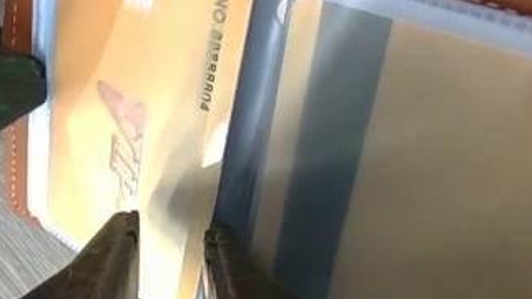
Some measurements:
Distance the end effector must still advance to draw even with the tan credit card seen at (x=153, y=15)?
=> approx. 3.0 cm
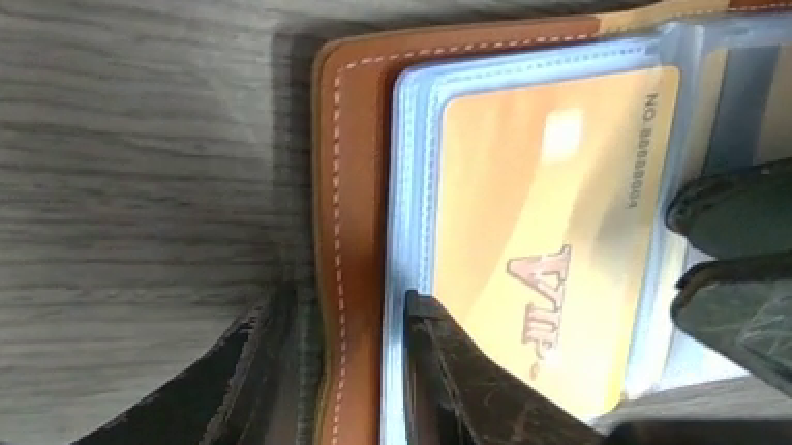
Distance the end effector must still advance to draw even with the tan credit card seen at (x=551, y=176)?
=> approx. 2.4 cm
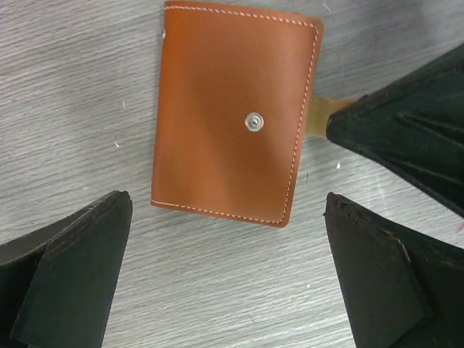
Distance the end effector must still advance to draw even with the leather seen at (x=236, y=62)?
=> approx. 5.7 cm
